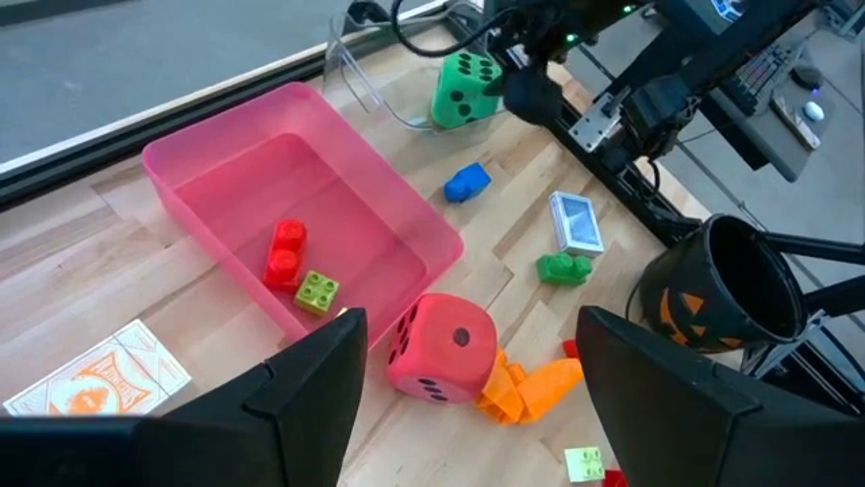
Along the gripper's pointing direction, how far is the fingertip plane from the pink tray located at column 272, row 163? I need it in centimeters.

About 38.5 centimeters along the axis.

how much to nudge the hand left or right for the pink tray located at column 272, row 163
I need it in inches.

Roughly 7.5 inches left.

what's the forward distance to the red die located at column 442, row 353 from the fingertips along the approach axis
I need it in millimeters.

227 millimeters along the approach axis.

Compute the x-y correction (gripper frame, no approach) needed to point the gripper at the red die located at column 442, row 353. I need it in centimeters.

You'd move 0.5 centimeters left and 15.9 centimeters down.

